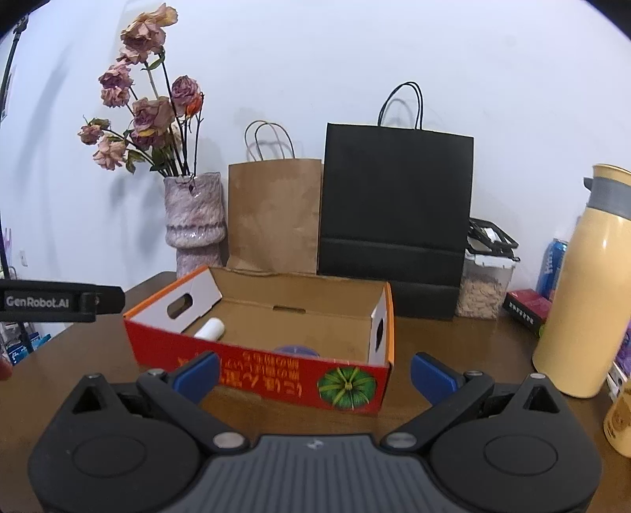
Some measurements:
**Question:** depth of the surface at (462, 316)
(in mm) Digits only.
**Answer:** 502

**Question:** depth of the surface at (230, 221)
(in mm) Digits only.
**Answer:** 593

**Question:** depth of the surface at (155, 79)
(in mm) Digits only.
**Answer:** 534

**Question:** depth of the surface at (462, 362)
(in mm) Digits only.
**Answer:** 371

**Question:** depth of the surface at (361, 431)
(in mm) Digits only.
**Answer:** 265

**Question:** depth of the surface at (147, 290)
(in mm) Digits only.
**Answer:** 575

